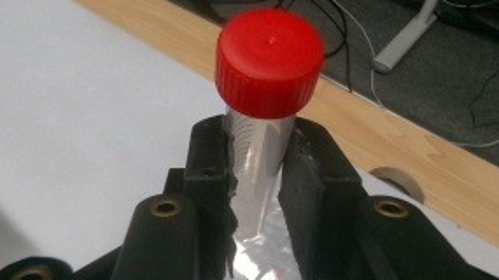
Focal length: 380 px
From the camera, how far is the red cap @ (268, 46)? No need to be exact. 0.06 m.
